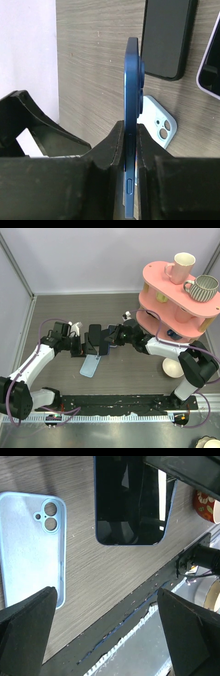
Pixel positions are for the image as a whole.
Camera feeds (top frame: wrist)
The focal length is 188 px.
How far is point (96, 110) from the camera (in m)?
0.420
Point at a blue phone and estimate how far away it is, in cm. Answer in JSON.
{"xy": [132, 100], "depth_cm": 10.6}
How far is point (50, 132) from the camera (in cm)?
24.9
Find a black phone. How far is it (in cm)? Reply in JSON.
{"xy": [169, 34], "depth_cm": 23.0}
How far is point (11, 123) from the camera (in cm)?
22.8
